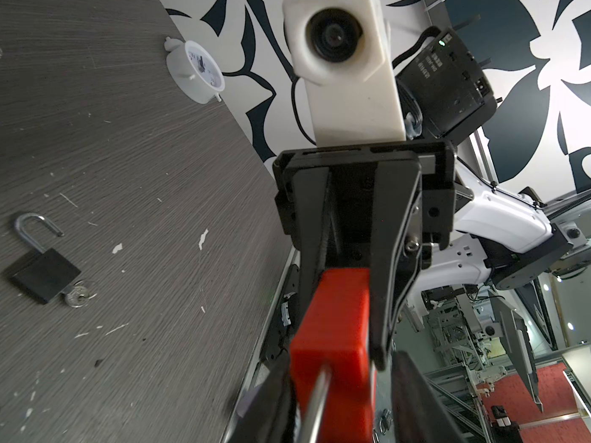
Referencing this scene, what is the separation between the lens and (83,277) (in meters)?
0.29

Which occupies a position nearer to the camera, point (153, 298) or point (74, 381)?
point (74, 381)

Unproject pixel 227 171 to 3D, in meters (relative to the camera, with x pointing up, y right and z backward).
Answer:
(0.086, -0.114, -0.528)

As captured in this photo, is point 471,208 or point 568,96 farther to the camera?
point 568,96

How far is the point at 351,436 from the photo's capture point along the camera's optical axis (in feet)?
0.26

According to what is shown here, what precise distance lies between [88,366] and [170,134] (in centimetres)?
28.7

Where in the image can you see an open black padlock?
[43,274]

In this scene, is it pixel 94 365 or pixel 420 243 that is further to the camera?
pixel 94 365

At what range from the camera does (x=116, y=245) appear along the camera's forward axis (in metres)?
0.32

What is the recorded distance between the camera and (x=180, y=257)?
0.38 m

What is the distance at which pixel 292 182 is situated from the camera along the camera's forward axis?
143 mm

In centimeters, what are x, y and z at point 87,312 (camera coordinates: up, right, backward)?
(-7.1, -17.3, -28.0)

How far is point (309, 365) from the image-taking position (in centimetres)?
7.7

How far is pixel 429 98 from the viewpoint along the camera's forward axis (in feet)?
0.60

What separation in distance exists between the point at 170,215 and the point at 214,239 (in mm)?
70

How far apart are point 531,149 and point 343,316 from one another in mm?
734

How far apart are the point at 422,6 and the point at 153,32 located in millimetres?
482

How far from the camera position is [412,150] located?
14.1 cm
